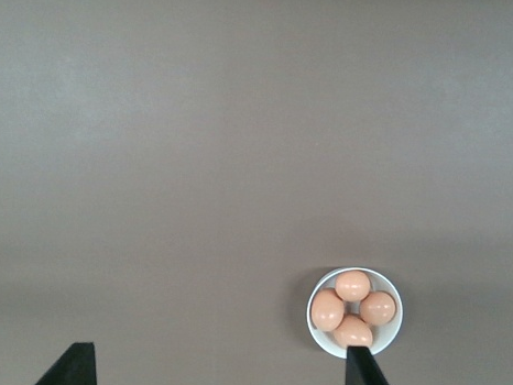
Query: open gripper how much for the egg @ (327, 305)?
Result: 0.041 meters.
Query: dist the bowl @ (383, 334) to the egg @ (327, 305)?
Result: 0.085 meters.
